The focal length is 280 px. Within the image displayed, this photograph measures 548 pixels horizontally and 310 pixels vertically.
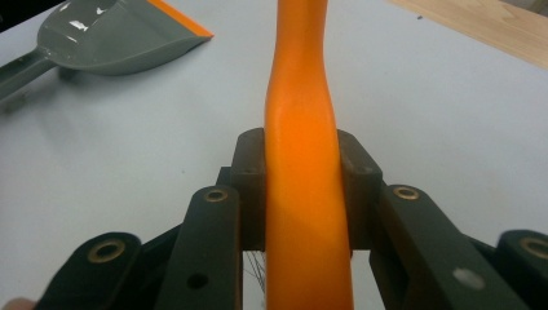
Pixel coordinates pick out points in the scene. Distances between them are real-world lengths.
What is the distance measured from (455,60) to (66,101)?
39.7 cm

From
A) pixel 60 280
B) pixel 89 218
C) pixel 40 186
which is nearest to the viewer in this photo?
pixel 60 280

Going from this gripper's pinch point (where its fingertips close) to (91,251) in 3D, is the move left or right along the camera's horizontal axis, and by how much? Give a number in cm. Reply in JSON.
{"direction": "left", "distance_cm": 4.7}

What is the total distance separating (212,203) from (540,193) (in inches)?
9.26

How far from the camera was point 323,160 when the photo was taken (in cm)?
8.0

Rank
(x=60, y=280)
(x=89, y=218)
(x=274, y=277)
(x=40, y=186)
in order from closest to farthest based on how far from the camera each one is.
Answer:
(x=60, y=280) < (x=274, y=277) < (x=89, y=218) < (x=40, y=186)

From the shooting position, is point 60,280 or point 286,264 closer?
point 60,280

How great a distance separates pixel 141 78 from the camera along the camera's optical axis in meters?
0.303

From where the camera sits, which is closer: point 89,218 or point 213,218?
point 213,218

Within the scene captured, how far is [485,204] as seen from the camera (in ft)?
0.635

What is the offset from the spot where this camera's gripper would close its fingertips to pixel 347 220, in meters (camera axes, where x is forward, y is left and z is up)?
(-0.033, -0.012, -0.012)

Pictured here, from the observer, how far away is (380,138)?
23.0 centimetres

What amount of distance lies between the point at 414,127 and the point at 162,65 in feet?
0.862

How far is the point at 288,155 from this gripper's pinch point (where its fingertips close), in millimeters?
33

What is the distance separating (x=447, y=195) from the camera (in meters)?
0.200

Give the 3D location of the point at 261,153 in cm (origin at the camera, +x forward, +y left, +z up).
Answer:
(8.8, 0.4, 0.1)

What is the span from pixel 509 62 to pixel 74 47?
0.453m

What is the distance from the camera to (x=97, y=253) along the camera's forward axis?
0.190ft

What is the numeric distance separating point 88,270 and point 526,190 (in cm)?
25.5

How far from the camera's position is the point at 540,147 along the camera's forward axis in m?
0.209

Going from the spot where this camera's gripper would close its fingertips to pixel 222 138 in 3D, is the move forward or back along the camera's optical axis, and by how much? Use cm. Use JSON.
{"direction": "forward", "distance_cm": 13.8}

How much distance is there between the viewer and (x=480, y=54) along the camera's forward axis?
0.261 m

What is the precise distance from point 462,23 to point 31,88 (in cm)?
48.7

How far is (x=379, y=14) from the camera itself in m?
0.307

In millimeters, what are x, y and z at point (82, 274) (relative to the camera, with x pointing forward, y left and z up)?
(53, 36, -23)

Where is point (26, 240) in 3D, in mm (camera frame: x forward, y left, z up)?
(224, 199, -69)

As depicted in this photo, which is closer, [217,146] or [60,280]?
[60,280]
